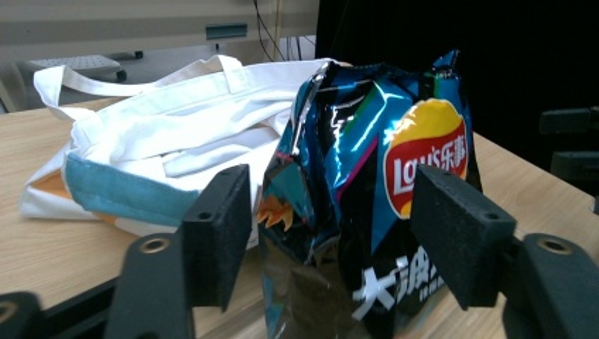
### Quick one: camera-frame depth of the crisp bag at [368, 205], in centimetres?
11.1 centimetres

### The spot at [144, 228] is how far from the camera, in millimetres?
240 millimetres

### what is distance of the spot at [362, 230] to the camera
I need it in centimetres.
10.9 centimetres

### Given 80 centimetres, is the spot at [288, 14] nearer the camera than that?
No

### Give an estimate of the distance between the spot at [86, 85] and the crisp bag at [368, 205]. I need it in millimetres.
448 millimetres

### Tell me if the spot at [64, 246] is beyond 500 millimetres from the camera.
No

